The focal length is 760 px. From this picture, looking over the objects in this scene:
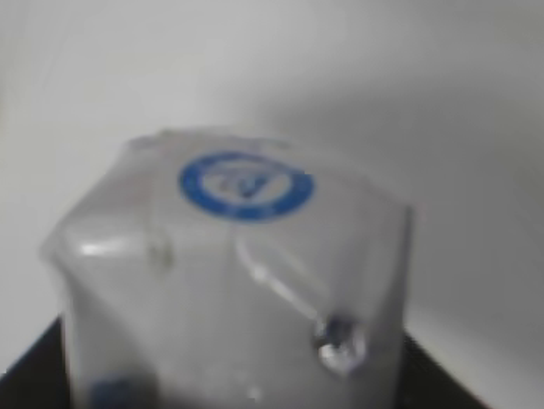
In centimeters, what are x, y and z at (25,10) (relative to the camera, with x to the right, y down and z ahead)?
(-8.9, -7.0, 26.7)

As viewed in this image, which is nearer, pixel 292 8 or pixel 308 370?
pixel 308 370

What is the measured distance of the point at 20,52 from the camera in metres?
0.268

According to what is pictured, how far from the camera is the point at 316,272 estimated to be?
0.264ft

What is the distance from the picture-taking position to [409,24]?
0.249 meters

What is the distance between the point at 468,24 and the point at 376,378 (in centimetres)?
18.2

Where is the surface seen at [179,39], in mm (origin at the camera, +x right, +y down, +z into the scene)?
(-32, -57, 257)

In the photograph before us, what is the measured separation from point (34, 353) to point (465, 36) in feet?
0.632

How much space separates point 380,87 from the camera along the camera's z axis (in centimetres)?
25.0

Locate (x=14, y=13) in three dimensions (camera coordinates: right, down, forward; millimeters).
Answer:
(-94, -69, 267)

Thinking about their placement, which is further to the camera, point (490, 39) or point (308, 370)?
point (490, 39)

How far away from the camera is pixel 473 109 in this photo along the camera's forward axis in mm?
247

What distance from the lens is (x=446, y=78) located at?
0.812 ft

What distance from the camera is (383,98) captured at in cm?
25.0

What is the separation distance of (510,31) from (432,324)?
95 millimetres

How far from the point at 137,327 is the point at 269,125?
18.2cm

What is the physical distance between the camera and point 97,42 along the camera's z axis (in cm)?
26.3

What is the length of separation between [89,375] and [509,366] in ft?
0.599

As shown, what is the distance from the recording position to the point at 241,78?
0.840 ft

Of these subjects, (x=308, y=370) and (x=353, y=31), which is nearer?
(x=308, y=370)

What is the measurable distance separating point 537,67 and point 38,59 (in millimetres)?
169
